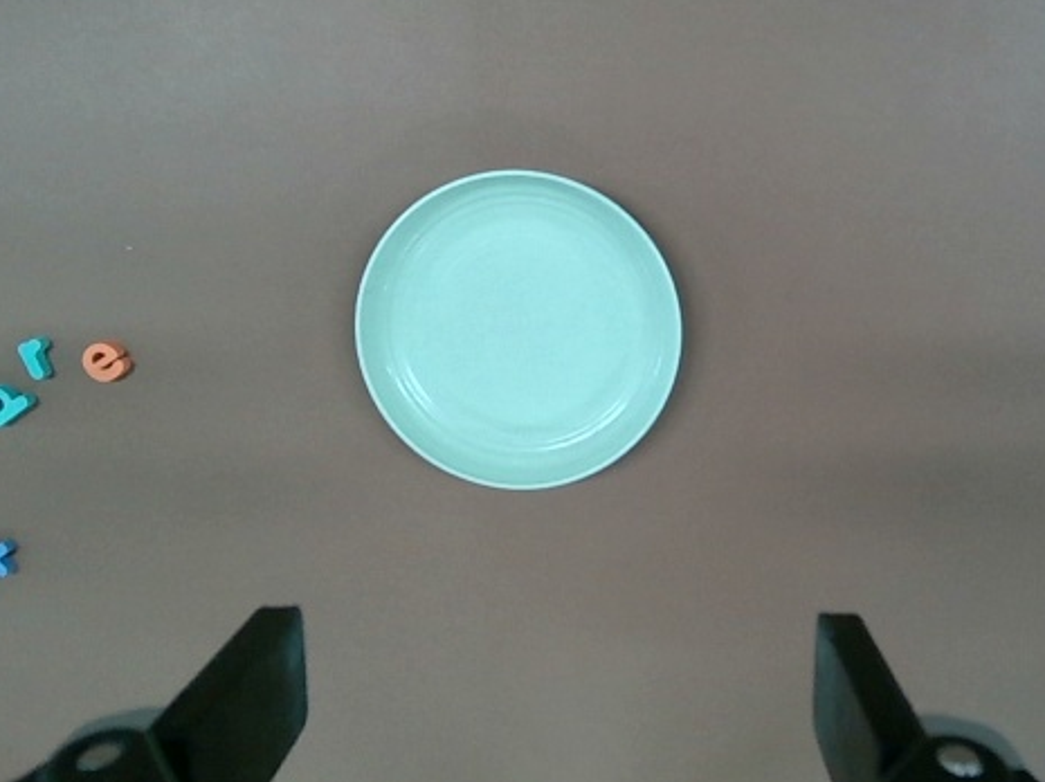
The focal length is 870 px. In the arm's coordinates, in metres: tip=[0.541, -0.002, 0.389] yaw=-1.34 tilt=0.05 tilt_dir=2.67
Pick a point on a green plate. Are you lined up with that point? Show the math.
Green plate: pixel (518, 306)
Going straight down, the gripper lands at: (623, 314)
Offset right in the picture ≈ -0.067 m
Offset up in the picture ≈ 0.005 m
Picture right, in the arm's axes = (cos(yaw), sin(yaw)) = (cos(-1.34), sin(-1.34)) = (0.229, -0.973)
Picture up, in the arm's axes = (-sin(yaw), cos(yaw)) = (0.973, 0.229)
Move = offset right · picture right + offset up · picture up = -0.067 · (0.229, -0.973) + 0.005 · (0.973, 0.229) = (-0.010, 0.066) m
Target = tip + move = (0.541, -0.002) + (-0.010, 0.066) = (0.531, 0.064) m
Distance to move = √((-0.010)² + 0.066²) = 0.067 m
Lined up (within 0.02 m)? 0.067 ≥ 0.02, so no
